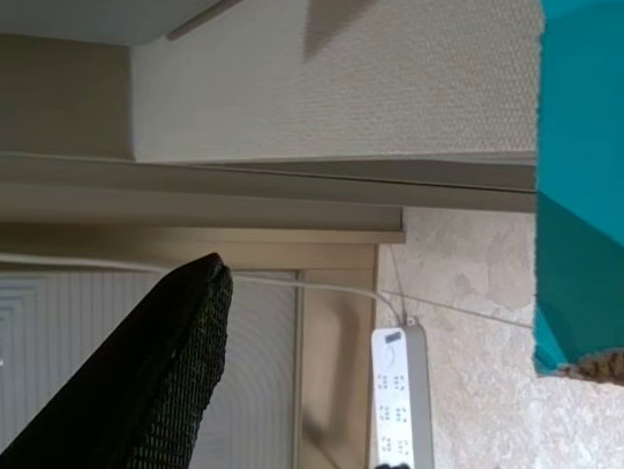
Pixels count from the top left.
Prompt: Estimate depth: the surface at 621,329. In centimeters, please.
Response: 11.6 centimeters

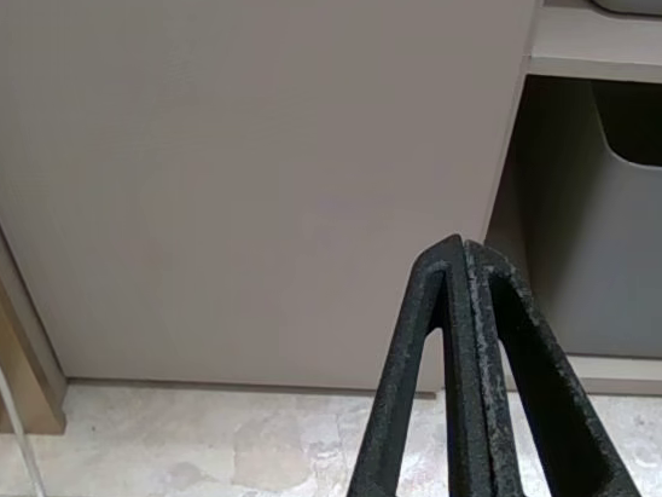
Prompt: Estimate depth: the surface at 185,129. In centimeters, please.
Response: 61.2 centimeters

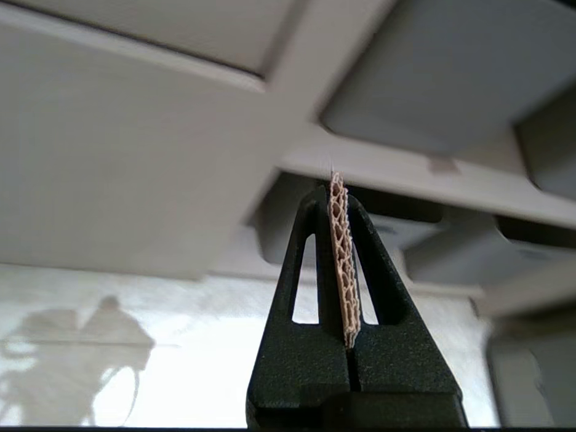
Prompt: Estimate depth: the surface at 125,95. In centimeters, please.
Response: 34.2 centimeters

